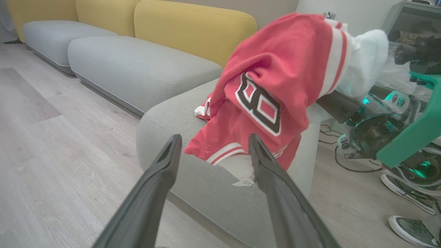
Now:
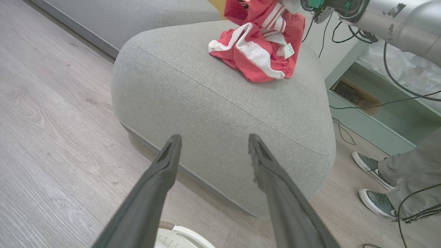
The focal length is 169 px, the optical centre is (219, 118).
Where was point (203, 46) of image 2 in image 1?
[192, 111]
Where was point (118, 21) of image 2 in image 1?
[143, 94]
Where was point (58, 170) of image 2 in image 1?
[101, 211]
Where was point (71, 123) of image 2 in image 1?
[112, 174]
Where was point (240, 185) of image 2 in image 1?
[228, 217]
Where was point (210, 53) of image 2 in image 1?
[196, 116]
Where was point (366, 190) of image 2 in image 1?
[396, 217]
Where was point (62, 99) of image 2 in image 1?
[107, 156]
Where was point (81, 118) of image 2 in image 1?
[118, 169]
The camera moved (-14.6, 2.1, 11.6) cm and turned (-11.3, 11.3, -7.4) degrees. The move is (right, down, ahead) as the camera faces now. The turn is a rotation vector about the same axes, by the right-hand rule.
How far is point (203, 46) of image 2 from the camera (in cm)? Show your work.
Match in image 1: (192, 111)
Lens distortion: small
Without the rotation = (192, 111) rotated by (11.3, -11.3, 7.4) degrees = (158, 69)
Shift in x = 158 - 203 = -45 px
Pixels from centre = 158 - 219 = -61 px
Depth = (focal length * move right - pixels from centre * move ahead) / shift = (169 * (-14.6) - (-61) * 11.6) / (-45) = (-2467.4 - (-707.6)) / (-45) = -1759.8 / (-45) = 39.1 cm
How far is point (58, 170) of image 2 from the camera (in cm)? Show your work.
Match in image 1: (101, 211)
Lens distortion: too large to triangulate
Estimated depth ~ 42.4 cm
